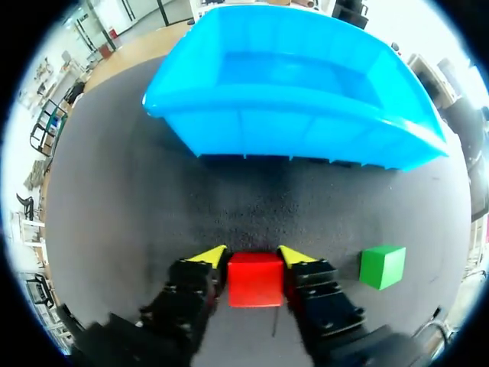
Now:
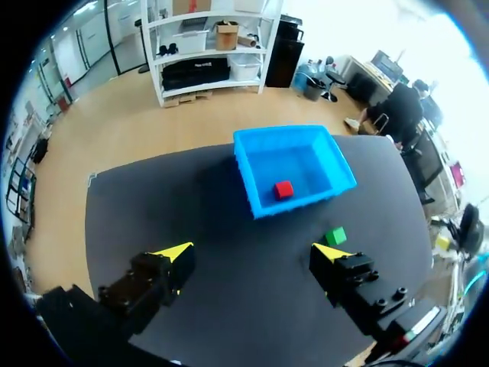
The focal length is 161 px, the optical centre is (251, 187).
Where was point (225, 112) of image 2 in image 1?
hidden
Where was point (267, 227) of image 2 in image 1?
[219, 183]
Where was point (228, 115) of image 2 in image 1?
hidden
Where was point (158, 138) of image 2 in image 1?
hidden
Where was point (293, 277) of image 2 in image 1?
[241, 324]
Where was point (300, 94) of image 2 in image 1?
hidden
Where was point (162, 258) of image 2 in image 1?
on the gripper
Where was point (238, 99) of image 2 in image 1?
hidden
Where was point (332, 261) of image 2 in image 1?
on the gripper
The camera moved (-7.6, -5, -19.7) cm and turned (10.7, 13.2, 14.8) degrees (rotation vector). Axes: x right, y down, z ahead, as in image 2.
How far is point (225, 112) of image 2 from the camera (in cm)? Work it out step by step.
Same point in image 1: hidden, so can't triangulate
Estimated depth ≈ 140.5 cm
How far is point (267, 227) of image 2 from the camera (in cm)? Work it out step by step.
Same point in image 1: (219, 183)
Lens distortion: small
Without the rotation = (219, 183) rotated by (-10.7, -13.2, -14.8) degrees = (181, 228)
Shift in x = 181 - 267 = -86 px
Pixels from centre = 181 - 251 = -70 px
Depth = (focal length * move right - pixels from centre * move ahead) / shift = (161 * (-7.6) - (-70) * (-19.7)) / (-86) = (-1223.6 - 1379) / (-86) = -2602.6 / (-86) = 30.3 cm
